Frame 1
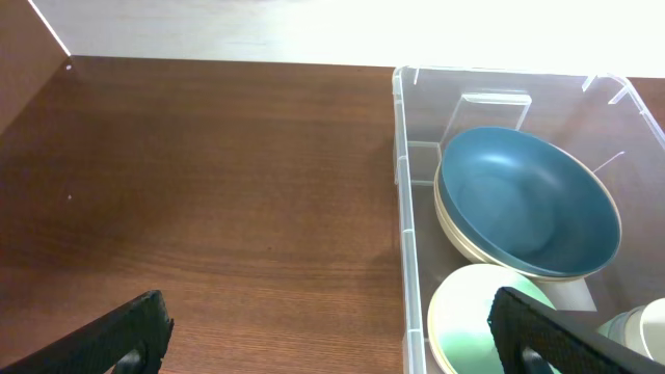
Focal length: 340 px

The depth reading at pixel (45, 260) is 41.3 cm.
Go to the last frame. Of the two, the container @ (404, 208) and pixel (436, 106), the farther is pixel (436, 106).
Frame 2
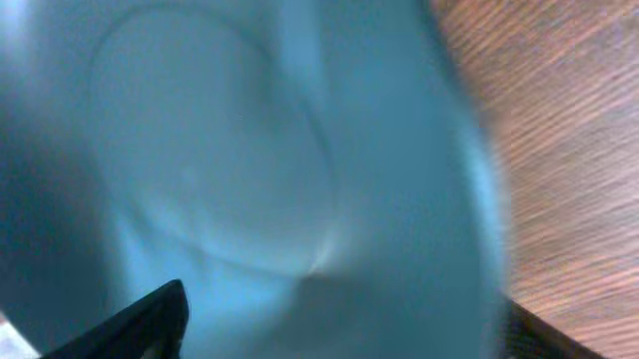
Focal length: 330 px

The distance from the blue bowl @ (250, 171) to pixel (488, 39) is 7.4 cm.
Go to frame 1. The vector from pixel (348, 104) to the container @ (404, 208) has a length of 31.7 cm.
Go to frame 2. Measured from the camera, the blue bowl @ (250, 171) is 10.5 cm away.
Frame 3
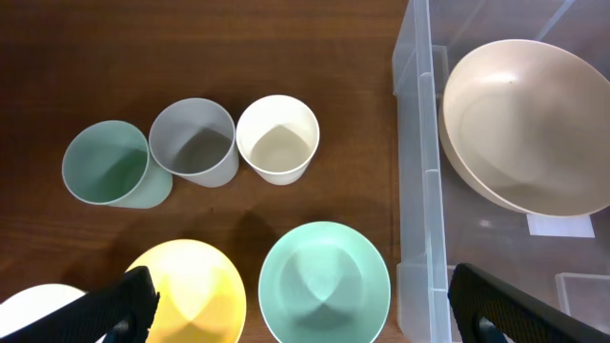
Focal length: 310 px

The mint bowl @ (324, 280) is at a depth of 32.5 cm.
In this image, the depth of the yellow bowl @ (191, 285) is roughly 31.9 cm.
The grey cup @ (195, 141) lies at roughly 34.6 cm from the camera.
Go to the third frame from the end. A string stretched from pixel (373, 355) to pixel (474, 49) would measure 52.6 cm.
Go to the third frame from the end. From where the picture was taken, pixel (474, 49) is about 59.1 cm away.
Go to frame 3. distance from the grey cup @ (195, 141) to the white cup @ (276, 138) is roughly 9.1 cm
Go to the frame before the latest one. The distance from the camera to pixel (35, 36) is 12.0 cm.
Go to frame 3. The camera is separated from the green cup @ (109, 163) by 31.8 cm.
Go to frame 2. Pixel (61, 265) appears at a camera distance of 14.4 cm.
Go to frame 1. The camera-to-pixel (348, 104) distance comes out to 57.4 cm.
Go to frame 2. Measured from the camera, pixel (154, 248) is 14.8 cm away.
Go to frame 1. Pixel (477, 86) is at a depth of 43.2 cm.
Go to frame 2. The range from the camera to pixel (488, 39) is 7.0 cm.
